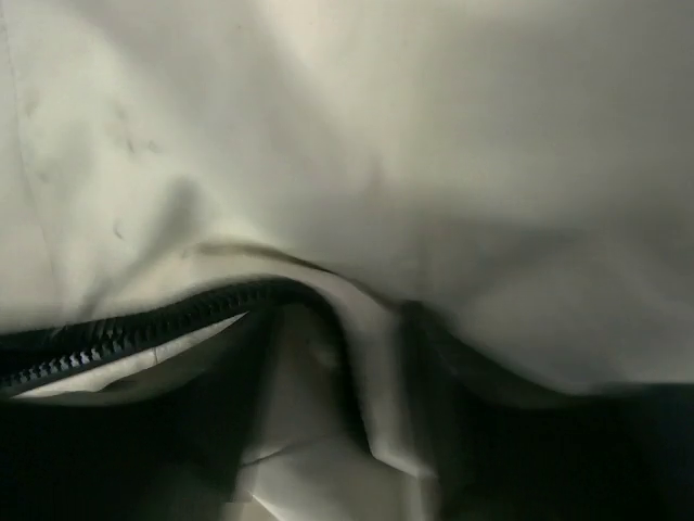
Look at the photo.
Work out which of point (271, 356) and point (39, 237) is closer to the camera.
Point (271, 356).
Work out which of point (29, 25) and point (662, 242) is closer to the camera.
Point (662, 242).
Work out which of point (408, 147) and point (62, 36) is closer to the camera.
Point (408, 147).
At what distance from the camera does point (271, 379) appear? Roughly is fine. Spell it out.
One hundred thirty-three millimetres.
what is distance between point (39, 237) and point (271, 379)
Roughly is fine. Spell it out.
One hundred nine millimetres.
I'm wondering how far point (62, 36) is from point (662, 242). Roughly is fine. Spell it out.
One hundred ninety-one millimetres.
